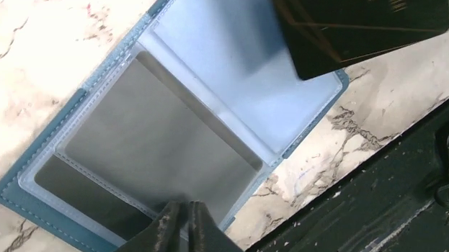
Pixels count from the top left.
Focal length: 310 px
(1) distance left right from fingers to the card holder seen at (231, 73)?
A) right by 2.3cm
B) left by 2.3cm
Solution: A)
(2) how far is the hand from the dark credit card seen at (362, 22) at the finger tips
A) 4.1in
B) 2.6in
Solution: A)
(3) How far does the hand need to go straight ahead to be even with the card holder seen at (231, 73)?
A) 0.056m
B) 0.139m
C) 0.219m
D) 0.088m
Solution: A)
